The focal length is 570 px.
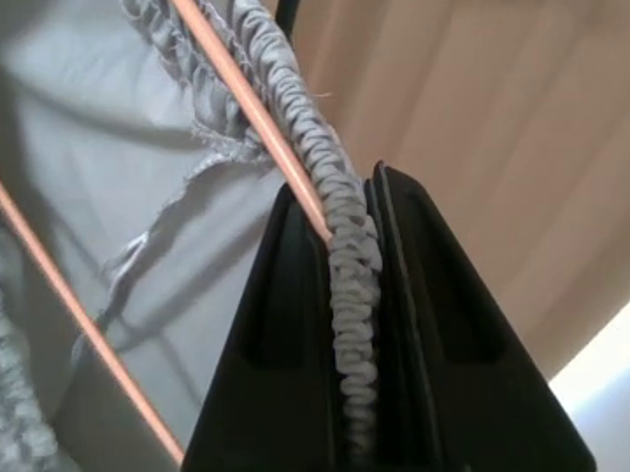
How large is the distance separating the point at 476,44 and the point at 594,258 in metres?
0.51

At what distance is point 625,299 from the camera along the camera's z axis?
111.5 cm

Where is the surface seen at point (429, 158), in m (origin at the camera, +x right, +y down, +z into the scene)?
(0.200, -0.137, 1.003)

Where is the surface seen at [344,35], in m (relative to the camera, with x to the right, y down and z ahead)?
(0.043, -0.292, 0.820)

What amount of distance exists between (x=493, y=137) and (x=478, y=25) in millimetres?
220

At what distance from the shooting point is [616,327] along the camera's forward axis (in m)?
1.08

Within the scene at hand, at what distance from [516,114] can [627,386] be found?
0.52m

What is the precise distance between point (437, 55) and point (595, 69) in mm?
249

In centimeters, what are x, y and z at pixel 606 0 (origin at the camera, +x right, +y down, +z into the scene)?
(41.0, -33.2, 79.0)

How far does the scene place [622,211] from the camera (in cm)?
101.4

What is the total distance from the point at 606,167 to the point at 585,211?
0.315 feet

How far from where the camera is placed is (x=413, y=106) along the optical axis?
918 mm

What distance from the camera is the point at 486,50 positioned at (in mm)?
841

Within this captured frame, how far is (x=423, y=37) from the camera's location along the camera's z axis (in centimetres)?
82.3

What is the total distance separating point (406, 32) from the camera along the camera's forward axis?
0.82 m

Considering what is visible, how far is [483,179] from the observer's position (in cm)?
104.4

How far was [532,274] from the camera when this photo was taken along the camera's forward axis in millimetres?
1168
